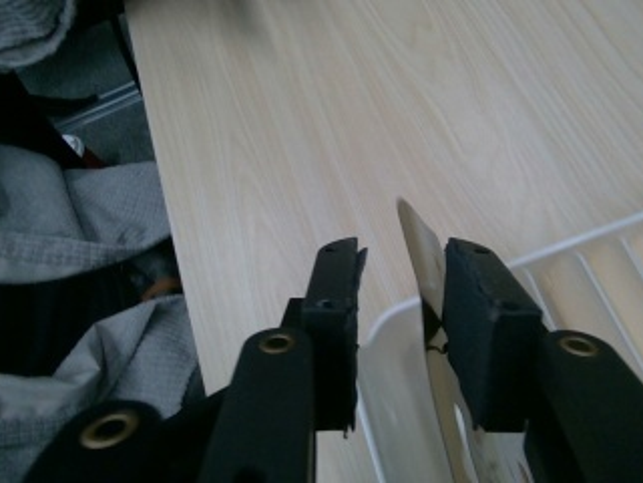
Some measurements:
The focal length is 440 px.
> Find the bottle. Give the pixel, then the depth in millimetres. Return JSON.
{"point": null, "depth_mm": null}
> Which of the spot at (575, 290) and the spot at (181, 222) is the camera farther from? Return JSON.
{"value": "spot at (181, 222)"}
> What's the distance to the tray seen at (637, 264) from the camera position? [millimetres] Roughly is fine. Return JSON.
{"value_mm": 240}
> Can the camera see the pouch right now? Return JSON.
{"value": false}
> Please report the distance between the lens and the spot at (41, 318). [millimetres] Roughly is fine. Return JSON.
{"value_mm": 403}
